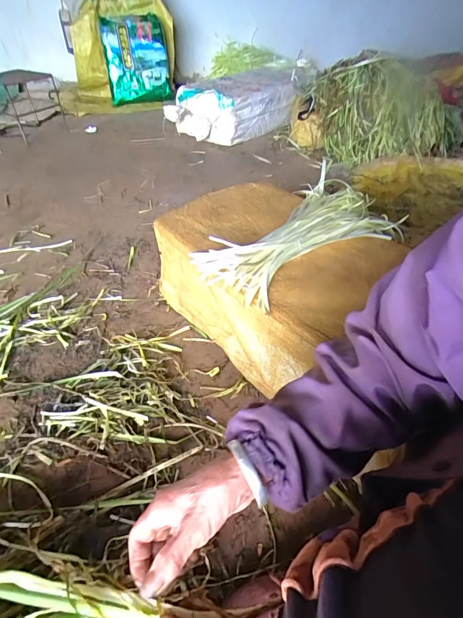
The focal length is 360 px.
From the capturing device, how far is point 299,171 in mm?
1433

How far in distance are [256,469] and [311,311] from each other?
1.060 ft

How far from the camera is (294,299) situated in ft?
1.974

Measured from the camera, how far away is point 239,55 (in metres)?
2.118

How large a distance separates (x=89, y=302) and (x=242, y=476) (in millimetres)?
672

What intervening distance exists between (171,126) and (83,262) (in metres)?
1.008

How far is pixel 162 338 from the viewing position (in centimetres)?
78.5

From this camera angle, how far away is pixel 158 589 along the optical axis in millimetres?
276

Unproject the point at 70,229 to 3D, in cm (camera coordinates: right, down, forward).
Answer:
(-47.4, -23.4, 106.2)

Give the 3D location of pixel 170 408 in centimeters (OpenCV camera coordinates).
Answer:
(-11.2, 18.1, 65.8)

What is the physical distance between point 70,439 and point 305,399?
0.458 m

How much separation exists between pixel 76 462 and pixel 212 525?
1.271ft

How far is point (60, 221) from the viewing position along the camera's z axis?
1102 millimetres

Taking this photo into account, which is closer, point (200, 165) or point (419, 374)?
point (419, 374)

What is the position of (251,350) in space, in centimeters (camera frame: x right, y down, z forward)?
(3.6, 7.4, 64.5)

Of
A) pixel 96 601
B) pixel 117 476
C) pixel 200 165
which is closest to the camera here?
pixel 96 601

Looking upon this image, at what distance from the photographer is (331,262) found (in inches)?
26.40

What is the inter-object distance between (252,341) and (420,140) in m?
1.136

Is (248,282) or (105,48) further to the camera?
(105,48)

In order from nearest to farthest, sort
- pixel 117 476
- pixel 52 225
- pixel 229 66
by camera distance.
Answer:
pixel 117 476, pixel 52 225, pixel 229 66

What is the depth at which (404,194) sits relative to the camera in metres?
1.254

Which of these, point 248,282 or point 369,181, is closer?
point 248,282

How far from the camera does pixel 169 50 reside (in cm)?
188.9
